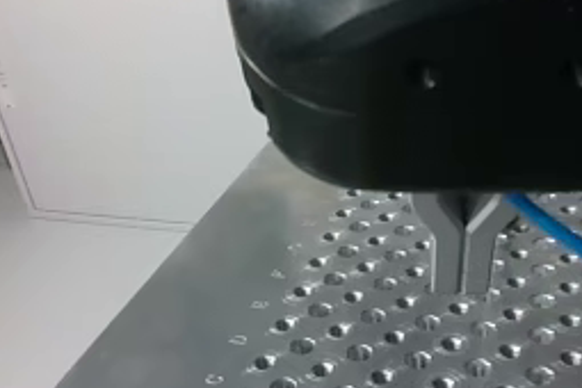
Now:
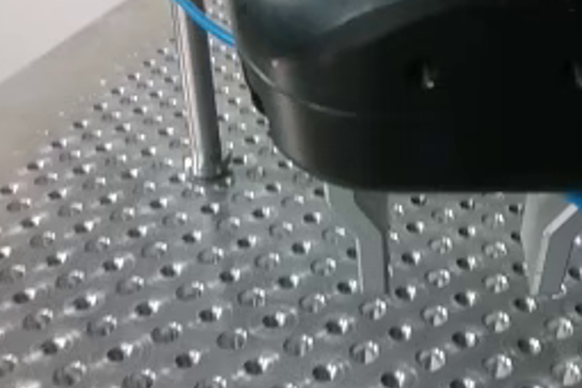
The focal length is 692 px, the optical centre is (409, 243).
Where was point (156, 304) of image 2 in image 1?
[512, 348]
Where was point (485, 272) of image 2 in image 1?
out of view
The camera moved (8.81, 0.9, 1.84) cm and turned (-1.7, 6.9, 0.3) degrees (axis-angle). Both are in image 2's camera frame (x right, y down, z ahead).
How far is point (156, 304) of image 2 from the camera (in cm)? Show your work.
Match in image 1: (512, 348)
Lens distortion: small
With the camera's turn undone = (512, 348) rotated by (1.7, -6.9, -0.3) degrees = (428, 326)
Parallax in x = 428 - 156 = 272 px
Pixels from centre = 428 - 409 = 19 px
Depth = (focal length * move right - pixels from centre * move ahead) / parallax = (692 * 8.81 - 19 * 1.84) / 272 = (6096.52 - 34.96) / 272 = 6061.56 / 272 = 22.3 cm
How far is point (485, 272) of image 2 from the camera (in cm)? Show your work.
Match in image 1: out of view, so can't triangulate
Depth by eye: about 24.4 cm
